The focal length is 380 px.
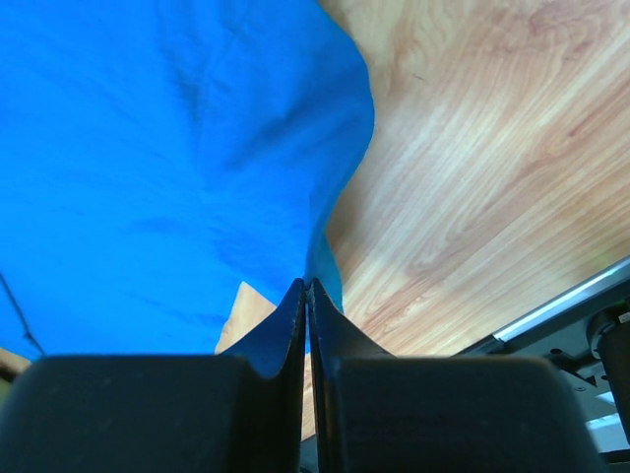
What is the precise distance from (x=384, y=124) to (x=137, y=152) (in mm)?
146

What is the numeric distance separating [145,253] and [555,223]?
0.273 m

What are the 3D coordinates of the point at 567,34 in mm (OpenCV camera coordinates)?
(93, -73, 137)

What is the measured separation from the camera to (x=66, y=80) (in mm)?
203

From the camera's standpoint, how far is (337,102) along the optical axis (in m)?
0.175

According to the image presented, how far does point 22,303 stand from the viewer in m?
0.423

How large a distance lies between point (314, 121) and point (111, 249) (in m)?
0.210

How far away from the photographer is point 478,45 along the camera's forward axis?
0.480 ft

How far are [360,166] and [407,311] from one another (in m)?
0.121

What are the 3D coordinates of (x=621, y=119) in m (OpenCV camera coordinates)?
(0.125, -0.046, 0.151)

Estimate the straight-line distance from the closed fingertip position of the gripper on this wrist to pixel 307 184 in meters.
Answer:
0.079

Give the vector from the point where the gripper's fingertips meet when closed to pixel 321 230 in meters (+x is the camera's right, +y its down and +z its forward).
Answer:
(0.007, -0.023, 0.080)

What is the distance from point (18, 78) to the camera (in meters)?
0.209

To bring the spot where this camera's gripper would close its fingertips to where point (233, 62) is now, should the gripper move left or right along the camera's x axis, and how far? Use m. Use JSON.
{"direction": "left", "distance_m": 0.034}

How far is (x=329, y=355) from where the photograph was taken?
0.251 feet

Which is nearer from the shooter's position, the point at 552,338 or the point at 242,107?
the point at 242,107

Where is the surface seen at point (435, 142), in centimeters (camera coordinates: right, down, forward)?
(5.8, -4.3, 17.8)

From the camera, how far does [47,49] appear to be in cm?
19.3

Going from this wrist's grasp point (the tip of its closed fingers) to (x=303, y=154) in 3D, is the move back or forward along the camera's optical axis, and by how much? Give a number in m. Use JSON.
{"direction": "forward", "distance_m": 0.050}

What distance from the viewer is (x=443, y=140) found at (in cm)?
17.6

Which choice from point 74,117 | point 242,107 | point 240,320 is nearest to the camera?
point 242,107

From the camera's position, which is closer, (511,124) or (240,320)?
(511,124)

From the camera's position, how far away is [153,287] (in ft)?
1.069

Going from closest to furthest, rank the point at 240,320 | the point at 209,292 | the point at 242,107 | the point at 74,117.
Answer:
1. the point at 242,107
2. the point at 74,117
3. the point at 209,292
4. the point at 240,320

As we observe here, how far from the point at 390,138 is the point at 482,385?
6.41 inches

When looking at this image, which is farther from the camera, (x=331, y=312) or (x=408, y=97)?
(x=408, y=97)

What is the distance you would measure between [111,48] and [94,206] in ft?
0.414
